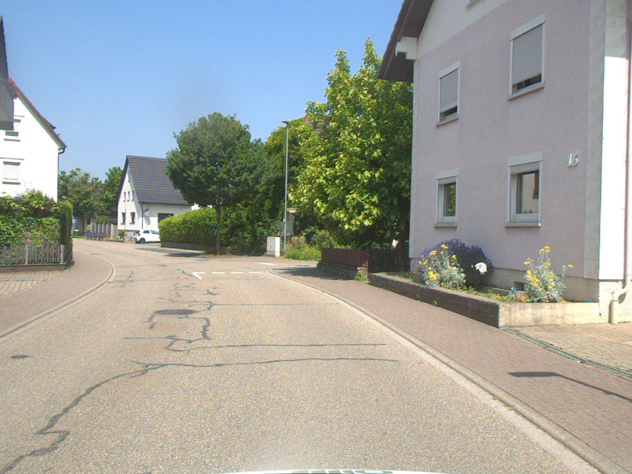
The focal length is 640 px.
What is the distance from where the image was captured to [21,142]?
39.3m

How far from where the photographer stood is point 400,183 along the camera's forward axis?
1975 centimetres

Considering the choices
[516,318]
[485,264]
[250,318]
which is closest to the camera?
[516,318]

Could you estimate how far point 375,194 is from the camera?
20.1m

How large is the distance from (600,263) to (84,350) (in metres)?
8.49

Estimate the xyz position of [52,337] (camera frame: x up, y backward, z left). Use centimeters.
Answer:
(-145, -961, 399)

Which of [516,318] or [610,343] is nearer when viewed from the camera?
[610,343]

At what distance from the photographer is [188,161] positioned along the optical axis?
3601cm

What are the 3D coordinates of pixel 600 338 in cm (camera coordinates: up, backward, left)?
(-144, -955, -424)

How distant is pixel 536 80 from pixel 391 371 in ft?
29.0

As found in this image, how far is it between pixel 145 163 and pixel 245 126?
4113 cm

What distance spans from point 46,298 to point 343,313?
285 inches

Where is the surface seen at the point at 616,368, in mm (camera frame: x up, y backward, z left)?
(-1459, -7475, -3498)

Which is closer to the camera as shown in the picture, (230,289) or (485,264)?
(485,264)

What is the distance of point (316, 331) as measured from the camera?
1031 cm

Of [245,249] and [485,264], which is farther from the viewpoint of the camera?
[245,249]

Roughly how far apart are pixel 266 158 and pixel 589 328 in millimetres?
30241

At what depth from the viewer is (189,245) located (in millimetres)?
52996

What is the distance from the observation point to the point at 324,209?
69.8 feet

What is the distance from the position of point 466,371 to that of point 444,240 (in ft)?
32.8

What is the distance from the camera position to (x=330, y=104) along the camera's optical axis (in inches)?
932

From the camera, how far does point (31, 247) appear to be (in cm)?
2338

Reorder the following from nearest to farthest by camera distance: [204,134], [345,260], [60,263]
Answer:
[345,260] → [60,263] → [204,134]
